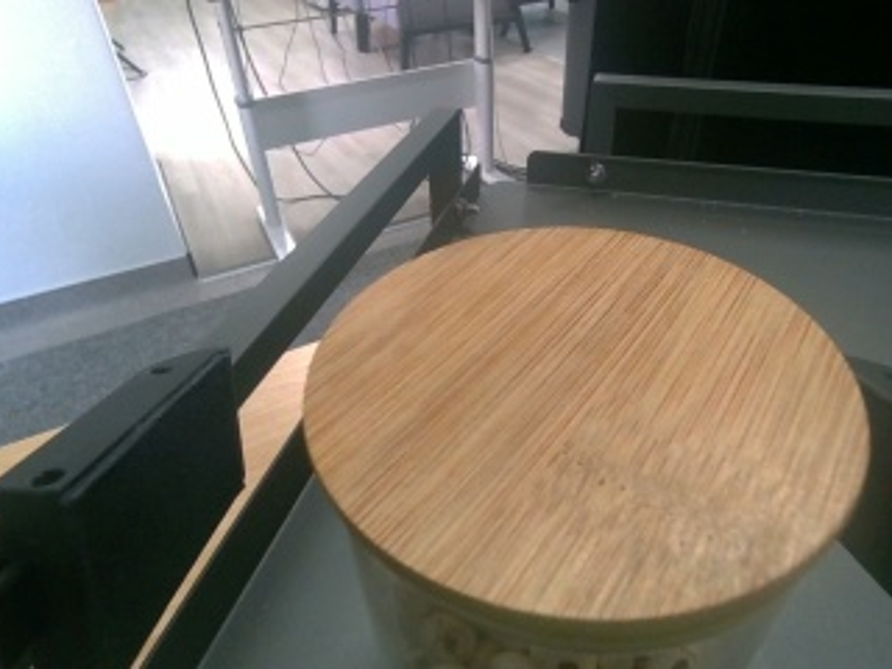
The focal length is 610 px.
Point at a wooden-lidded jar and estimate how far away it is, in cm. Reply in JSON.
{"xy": [586, 427], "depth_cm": 6.5}
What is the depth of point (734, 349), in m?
0.06
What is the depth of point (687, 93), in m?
0.26
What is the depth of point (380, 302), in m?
0.08
